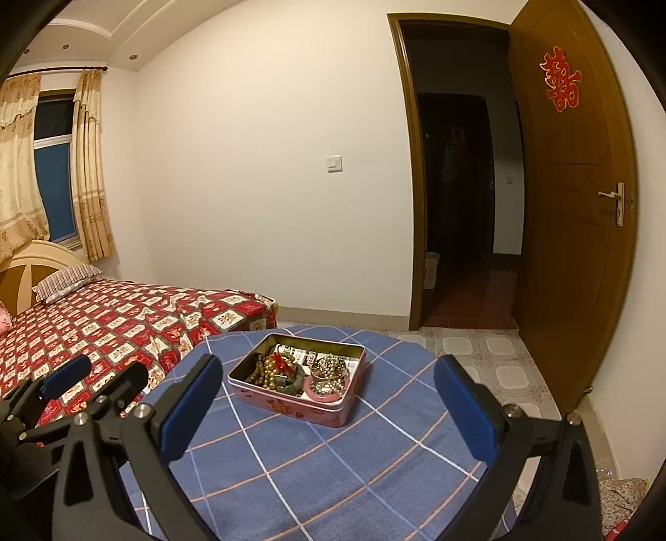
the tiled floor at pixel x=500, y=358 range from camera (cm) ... 115.8
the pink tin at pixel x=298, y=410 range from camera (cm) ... 33.4
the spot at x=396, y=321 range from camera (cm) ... 159.8
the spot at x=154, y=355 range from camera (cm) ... 48.8
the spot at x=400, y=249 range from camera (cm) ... 142.2
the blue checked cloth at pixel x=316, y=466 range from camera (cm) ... 26.0
